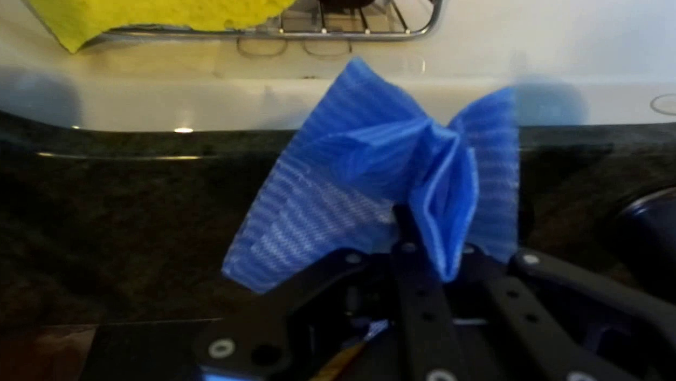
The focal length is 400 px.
What's the distance between the point at 557,137 and the blue cloth at pixel 326,211?
[A] 124 millimeters [B] 66 millimeters
Answer: [A]
What's the distance from my viewpoint to the blue cloth at pixel 326,211?
[A] 152 millimeters [B] 70 millimeters
Answer: [A]
Give me the range from the camera to the point at 557,137.
[A] 193 millimeters [B] 466 millimeters [C] 300 millimeters [D] 124 millimeters
Answer: [A]
How far back from the lens is the point at 556,285?
[A] 1075 millimeters [B] 109 millimeters [C] 502 millimeters [D] 234 millimeters
Answer: [B]
Is the point at 29,142 less than 300 millimeters away from where the picture was taken?
[A] Yes [B] No
Answer: [A]
How far is the point at 277,101 from where the picture was taken?
[A] 885 millimeters [B] 416 millimeters [C] 1882 millimeters [D] 195 millimeters
Answer: [D]
